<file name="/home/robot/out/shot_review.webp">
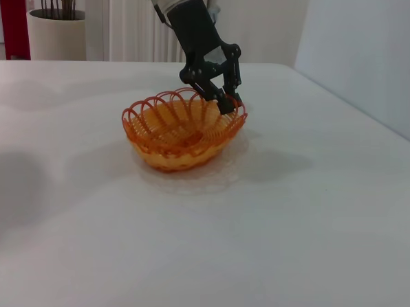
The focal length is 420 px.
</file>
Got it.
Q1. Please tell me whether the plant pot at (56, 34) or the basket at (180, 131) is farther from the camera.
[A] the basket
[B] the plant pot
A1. [B]

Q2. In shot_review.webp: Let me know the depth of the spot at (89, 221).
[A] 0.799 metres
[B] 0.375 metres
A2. [B]

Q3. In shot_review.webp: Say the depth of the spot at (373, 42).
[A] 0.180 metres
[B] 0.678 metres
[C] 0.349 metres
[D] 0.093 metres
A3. [B]

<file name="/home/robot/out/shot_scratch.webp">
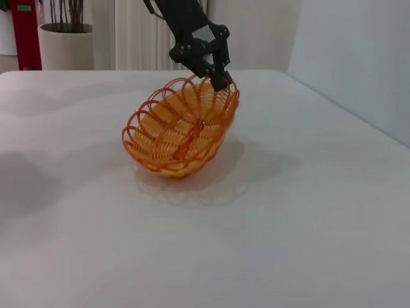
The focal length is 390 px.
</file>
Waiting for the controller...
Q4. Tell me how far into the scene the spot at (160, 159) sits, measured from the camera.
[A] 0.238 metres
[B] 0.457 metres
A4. [B]

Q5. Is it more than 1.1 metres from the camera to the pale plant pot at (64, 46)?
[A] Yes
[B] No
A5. [A]

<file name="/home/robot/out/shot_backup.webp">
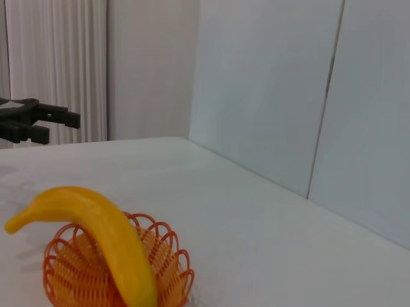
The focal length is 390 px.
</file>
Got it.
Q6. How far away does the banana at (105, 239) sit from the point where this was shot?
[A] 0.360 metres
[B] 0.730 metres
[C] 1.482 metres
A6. [A]

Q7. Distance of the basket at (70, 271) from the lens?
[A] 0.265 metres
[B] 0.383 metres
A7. [B]

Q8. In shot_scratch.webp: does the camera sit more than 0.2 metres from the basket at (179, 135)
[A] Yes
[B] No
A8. [A]

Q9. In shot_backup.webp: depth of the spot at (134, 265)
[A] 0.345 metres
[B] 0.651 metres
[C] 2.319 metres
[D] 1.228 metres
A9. [A]

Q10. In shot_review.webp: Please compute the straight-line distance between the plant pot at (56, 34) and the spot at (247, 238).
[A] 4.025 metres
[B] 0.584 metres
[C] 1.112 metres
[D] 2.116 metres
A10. [D]

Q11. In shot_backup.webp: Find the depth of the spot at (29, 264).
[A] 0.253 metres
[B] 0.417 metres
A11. [B]

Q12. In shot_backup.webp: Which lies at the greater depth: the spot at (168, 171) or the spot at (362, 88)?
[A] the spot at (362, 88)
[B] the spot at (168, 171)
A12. [B]

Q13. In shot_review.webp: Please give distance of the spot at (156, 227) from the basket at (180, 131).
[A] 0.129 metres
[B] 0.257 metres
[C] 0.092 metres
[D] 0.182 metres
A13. [D]

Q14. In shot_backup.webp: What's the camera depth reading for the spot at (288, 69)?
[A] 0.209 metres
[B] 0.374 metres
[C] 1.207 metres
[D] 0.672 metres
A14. [D]

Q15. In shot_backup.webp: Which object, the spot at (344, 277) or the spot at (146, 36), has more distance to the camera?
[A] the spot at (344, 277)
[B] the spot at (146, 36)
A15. [B]

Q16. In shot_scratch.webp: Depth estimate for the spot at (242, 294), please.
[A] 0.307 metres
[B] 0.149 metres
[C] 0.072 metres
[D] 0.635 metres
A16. [A]

